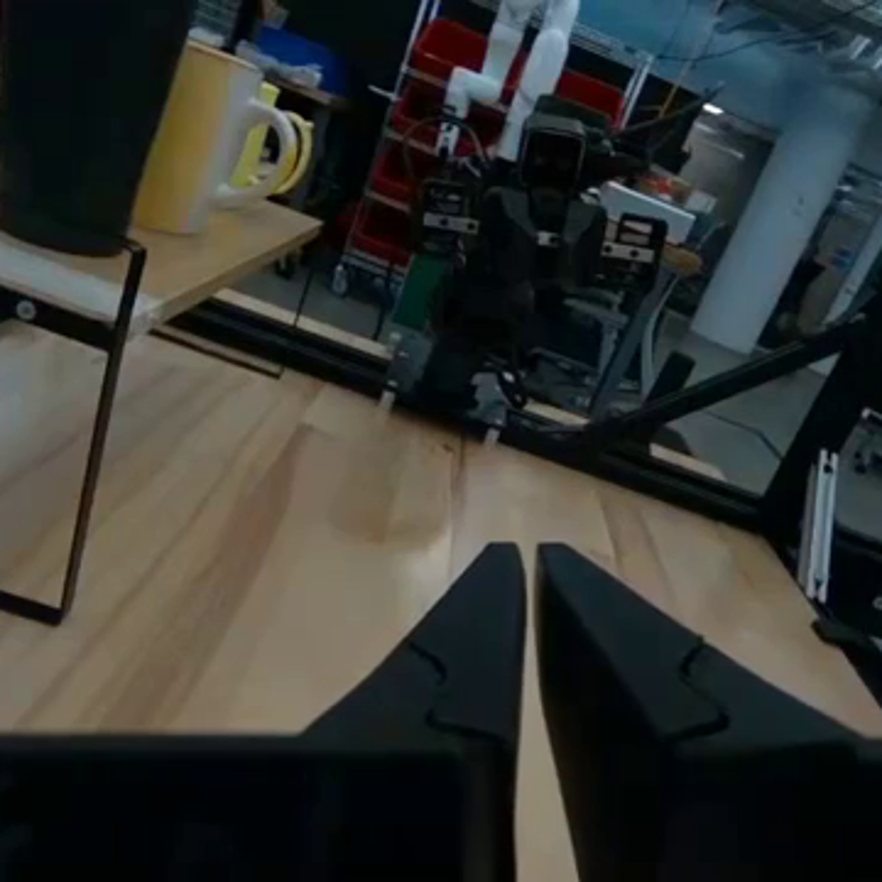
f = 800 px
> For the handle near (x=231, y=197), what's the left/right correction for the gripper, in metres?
Left: 0.152 meters
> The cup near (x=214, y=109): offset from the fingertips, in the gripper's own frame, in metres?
Left: 0.150 meters, up: 0.083 meters, forward: 0.370 meters
